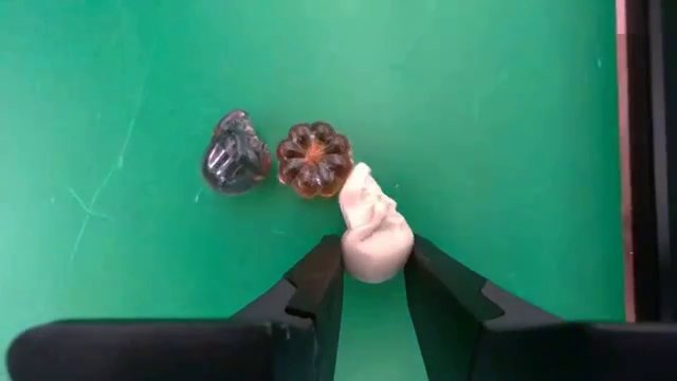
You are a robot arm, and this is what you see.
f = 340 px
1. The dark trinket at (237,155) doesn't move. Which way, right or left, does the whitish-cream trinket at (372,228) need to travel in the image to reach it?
left
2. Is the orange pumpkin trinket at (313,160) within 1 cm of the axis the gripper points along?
No.
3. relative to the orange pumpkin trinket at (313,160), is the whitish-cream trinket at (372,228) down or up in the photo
down
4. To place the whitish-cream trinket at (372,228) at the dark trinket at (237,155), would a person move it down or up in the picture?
up
